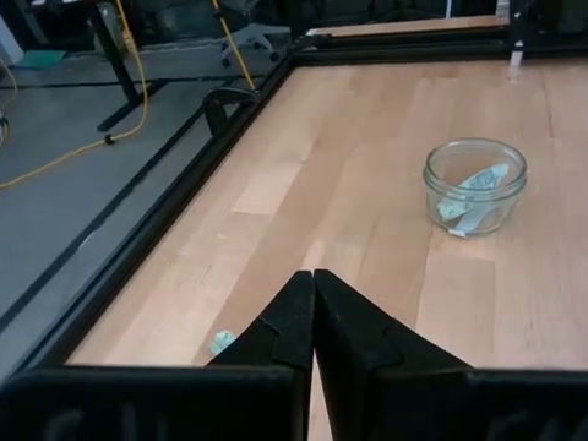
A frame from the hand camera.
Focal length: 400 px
Query: What's the distance to the point at (58, 290) from the camera position (millimeters)? Roughly is fine. Leave out the unit.
Result: 1596
Query: Give an estimate of the distance between the point at (402, 337) and the point at (58, 290). Measure in millimeters. Roughly is fine. Leave out the unit.
Result: 1850
Query: What's the depth of the point at (6, 355) in this frame (millimeters)? Roughly is fine. Leave out the unit.
Result: 1385
